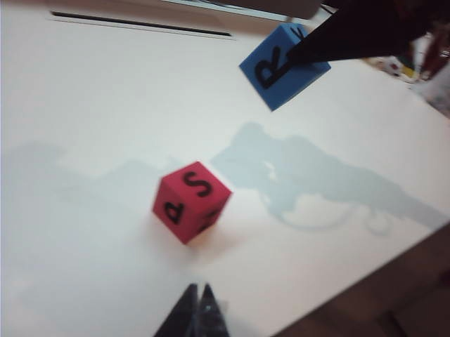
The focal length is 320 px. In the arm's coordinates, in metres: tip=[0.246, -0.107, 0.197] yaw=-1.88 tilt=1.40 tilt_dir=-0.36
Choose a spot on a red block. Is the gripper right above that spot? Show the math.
Red block: pixel (191, 201)
Going straight down, the gripper lands: below the picture
Gap right in the picture ≈ 0.008 m
Gap up in the picture ≈ 0.161 m
Picture right, in the arm's axes = (cos(yaw), sin(yaw)) = (cos(-1.88), sin(-1.88)) = (-0.304, -0.953)
Picture up, in the arm's axes = (-sin(yaw), cos(yaw)) = (0.953, -0.304)
Move = gap right × picture right + gap up × picture up = 0.008 × (-0.304, -0.953) + 0.161 × (0.953, -0.304) = (0.151, -0.057) m
Target = tip + move = (0.246, -0.107) + (0.151, -0.057) = (0.397, -0.164) m
Length of the move = √(0.151² + (-0.057)²) = 0.161 m
Lined up (within 0.02 m)? 0.161 ≥ 0.02, so no
